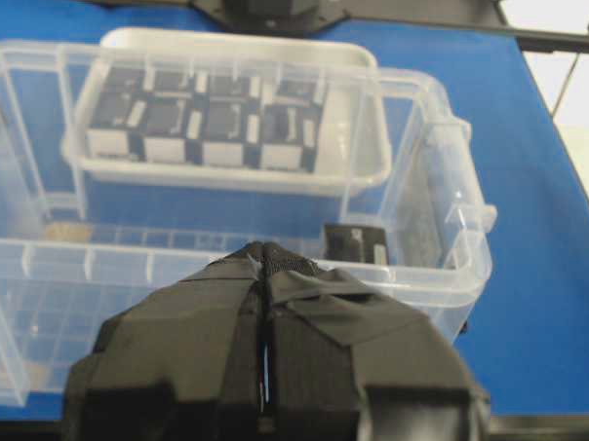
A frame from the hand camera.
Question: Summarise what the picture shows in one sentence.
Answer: A robot gripper is held over a clear plastic bin, with a white tray of small black and white boxes behind it on a blue surface.

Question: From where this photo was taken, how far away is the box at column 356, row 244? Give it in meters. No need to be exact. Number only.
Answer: 0.47

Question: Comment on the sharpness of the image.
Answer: Rather soft and slightly blurry.

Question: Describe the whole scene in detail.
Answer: A dark gripper reaches in from the bottom of the view over a clear plastic bin on a blue surface. The bin is mostly empty apart from a small dark item near its right side and a brownish item at the left. Behind it, a white tray holds rows of small black and white boxes.

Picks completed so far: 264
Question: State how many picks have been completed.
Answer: 264 picks.

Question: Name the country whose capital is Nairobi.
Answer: Nairobi is the capital of Kenya.

